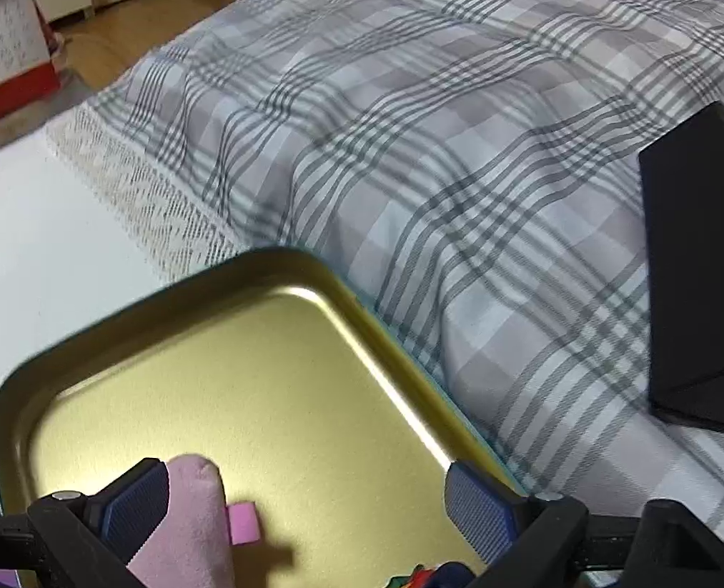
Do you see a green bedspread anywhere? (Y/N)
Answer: N.
Taking depth into account, what's the distance between the black case at (719, 299) and point (576, 418) (inches)? If it isn't there, say n/a.
Answer: Roughly 2.8 inches in a straight line.
